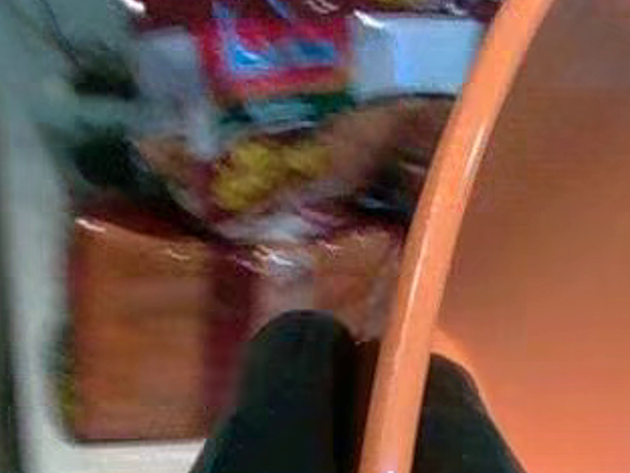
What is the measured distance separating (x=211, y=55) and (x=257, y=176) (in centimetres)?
5.8

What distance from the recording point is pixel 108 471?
0.386 meters

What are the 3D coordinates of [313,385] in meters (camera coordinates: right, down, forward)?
(0.000, 0.014, 0.074)

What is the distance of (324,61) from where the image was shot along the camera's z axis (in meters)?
0.376

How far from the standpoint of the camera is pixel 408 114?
0.383 meters

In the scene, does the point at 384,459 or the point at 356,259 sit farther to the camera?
the point at 356,259

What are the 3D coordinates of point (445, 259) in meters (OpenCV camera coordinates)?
(0.012, 0.002, 0.074)

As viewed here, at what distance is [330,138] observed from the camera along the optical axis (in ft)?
1.264

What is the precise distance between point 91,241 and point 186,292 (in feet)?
0.161

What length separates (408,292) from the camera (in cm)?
7.2

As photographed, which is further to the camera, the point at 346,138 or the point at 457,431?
the point at 346,138

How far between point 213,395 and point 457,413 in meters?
0.339

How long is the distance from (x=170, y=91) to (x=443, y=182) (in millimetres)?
311

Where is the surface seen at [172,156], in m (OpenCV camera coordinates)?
(-0.068, -0.037, 0.388)

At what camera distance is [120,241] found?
1.210 ft

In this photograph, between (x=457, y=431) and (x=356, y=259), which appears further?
(x=356, y=259)

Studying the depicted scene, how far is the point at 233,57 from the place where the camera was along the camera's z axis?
36.5cm

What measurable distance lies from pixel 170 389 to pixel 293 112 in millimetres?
145

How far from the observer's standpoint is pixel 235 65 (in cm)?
36.6

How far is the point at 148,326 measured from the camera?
14.90 inches

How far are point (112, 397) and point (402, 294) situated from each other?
1.117 feet
